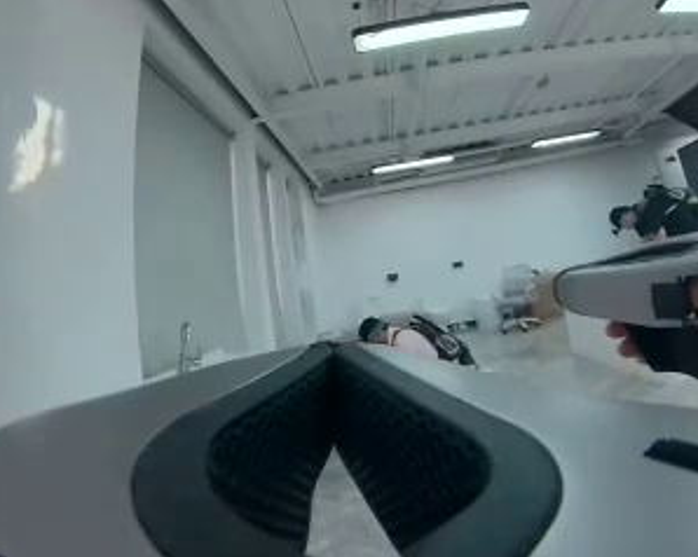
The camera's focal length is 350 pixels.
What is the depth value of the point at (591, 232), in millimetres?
About 4710 mm.
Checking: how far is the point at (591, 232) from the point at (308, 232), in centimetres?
About 410.3 cm.
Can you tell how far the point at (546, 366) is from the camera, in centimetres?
About 324.3 cm.
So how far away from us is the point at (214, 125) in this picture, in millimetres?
About 2563 mm.
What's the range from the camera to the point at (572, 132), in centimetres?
About 432.9 cm.
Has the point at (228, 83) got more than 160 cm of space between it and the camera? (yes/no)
Yes.
